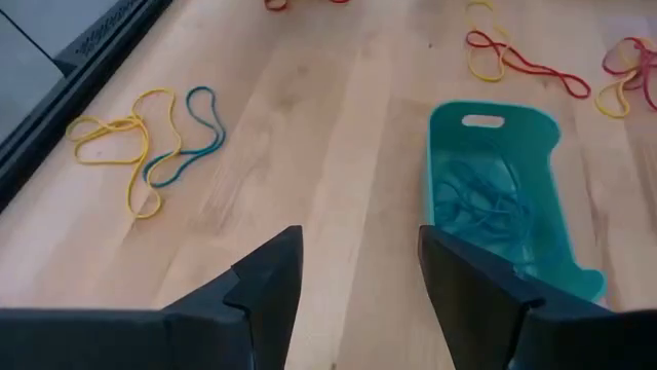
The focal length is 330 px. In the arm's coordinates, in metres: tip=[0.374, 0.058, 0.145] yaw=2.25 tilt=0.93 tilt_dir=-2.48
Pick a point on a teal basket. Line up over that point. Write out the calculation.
Teal basket: pixel (524, 139)
Spot straight below the gripper: (341, 331)
Gap right in the image ≈ 0.155 m
Gap up in the image ≈ 0.141 m
Image right, in the arm's axes = (cos(yaw), sin(yaw)) = (cos(2.25), sin(2.25)) = (-0.628, 0.778)
Image up, in the arm's axes = (-sin(yaw), cos(yaw)) = (-0.778, -0.628)
Move = gap right × image right + gap up × image up = 0.155 × (-0.628, 0.778) + 0.141 × (-0.778, -0.628) = (-0.207, 0.032) m
New position = tip + move = (0.374, 0.058) + (-0.207, 0.032) = (0.167, 0.090) m
Distance to move = √((-0.207)² + 0.032²) = 0.209 m
Lined up before moving (within 0.02 m)? 0.209 ≥ 0.02, so no
